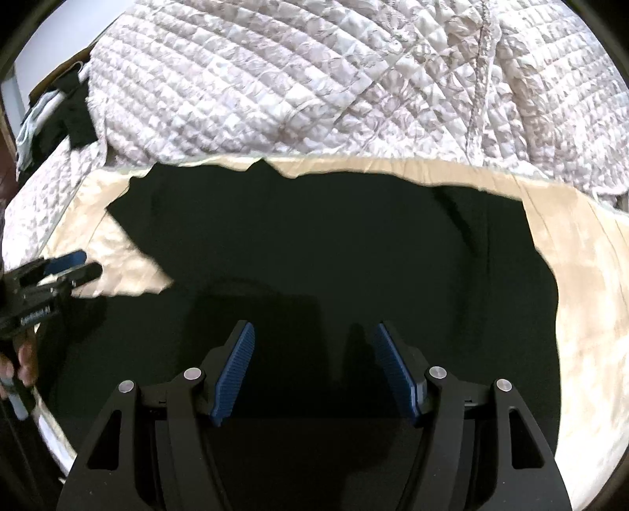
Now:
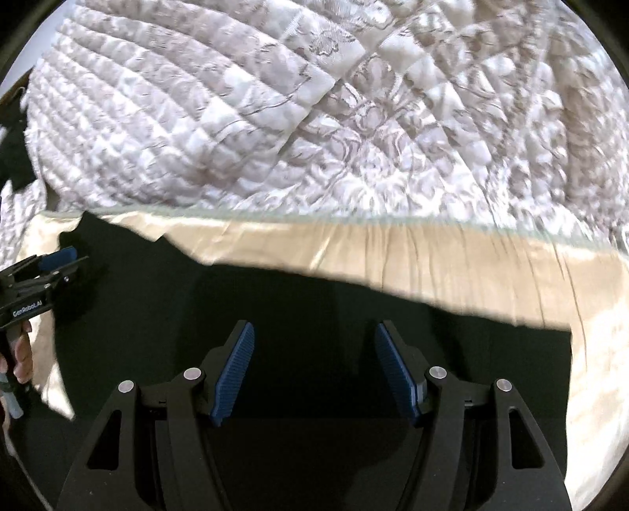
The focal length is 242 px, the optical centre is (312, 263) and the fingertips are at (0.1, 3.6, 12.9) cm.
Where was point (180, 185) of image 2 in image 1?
[259, 140]
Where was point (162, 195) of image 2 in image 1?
[240, 149]
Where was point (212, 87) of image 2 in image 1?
[295, 77]
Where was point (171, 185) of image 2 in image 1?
[251, 140]
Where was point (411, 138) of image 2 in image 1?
[414, 117]
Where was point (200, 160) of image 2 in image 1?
[282, 122]
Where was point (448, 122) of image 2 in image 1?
[436, 107]
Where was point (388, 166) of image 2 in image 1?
[401, 134]
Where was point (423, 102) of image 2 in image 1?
[420, 95]
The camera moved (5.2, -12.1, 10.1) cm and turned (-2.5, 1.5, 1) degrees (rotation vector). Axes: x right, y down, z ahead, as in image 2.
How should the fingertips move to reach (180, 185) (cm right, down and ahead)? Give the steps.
Match in image 1: (259, 140)
Lens distortion: too large to triangulate
Depth ≈ 23.4 cm
Right of the camera ≈ -14.9 cm
Down from the camera ≈ -8.8 cm
From the fingertips = (right, down, depth) - fingertips = (-14.9, -8.8, 23.4) - (0.1, 3.6, 12.9) = (-15.0, -12.4, 10.5) cm
Between the fingers? no
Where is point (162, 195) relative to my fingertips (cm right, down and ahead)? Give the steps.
Match in image 1: (240, 149)
Lens distortion: too large to triangulate
Depth ≈ 24.7 cm
Right of the camera ≈ -18.5 cm
Down from the camera ≈ -8.3 cm
From the fingertips = (right, down, depth) - fingertips = (-18.5, -8.3, 24.7) - (0.1, 3.6, 12.9) = (-18.6, -11.9, 11.8) cm
Between the fingers? no
